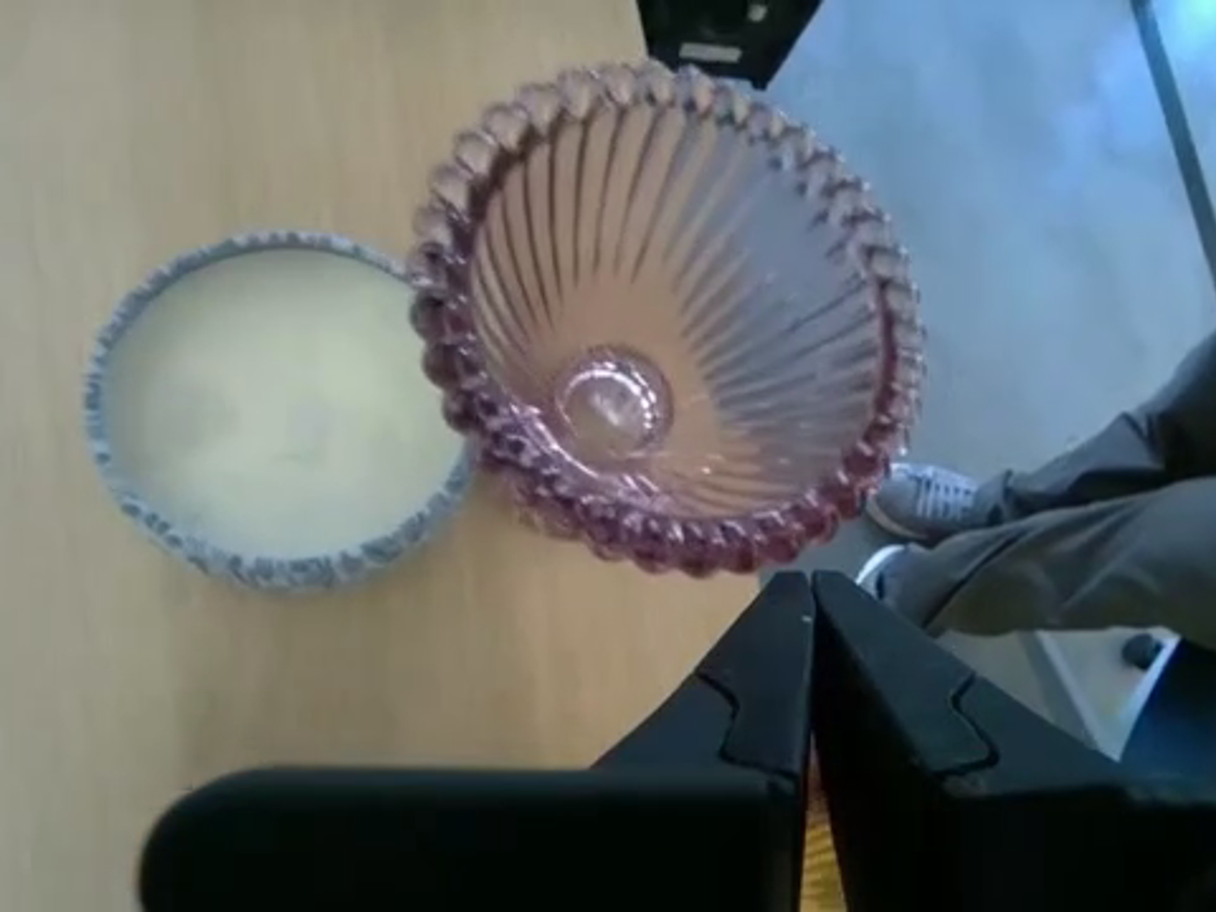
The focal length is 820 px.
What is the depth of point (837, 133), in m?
1.432
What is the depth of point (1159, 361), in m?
1.607
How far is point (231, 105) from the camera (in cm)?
17.5
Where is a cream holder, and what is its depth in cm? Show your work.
Position in the image: (277, 404)
Opposite edges: (204, 248), (331, 584)
Size in the image = sqrt((331 - 204)**2 + (584 - 248)**2) = 359 px
Actual size ~ 6.3 cm
Depth = focal length * actual size / size in the image = 820 * 6.3 / 359 = 14.4 cm
